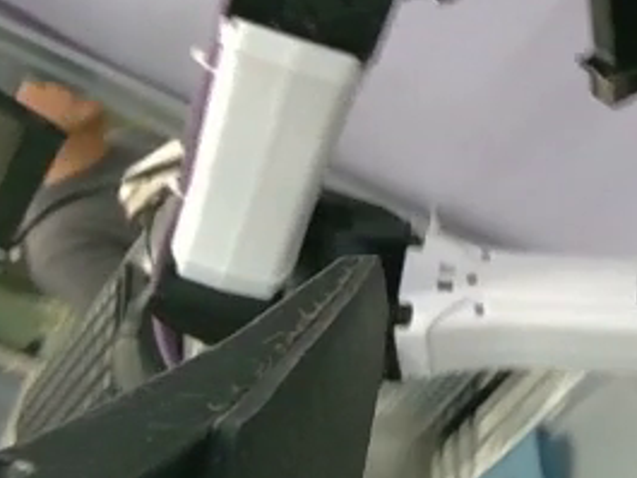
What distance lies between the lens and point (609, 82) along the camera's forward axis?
27.7cm

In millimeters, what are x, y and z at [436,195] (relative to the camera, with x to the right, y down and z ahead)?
(102, -36, 884)

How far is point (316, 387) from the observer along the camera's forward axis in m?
0.114

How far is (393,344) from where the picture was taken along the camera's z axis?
0.536 meters

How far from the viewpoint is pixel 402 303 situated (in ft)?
1.765

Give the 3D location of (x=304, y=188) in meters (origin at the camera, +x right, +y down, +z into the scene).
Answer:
(-0.004, -0.022, 0.468)

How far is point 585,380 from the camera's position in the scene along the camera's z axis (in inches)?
36.42

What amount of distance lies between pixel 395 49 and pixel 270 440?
714mm

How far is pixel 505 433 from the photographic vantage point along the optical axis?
1.011 metres

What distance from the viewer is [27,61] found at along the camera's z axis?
798 millimetres

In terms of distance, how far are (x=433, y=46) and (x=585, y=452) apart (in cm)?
37.2

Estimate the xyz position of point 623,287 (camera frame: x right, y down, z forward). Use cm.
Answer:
(15.8, 2.6, 52.6)

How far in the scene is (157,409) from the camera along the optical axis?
3.78 inches

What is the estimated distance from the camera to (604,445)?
86.0cm
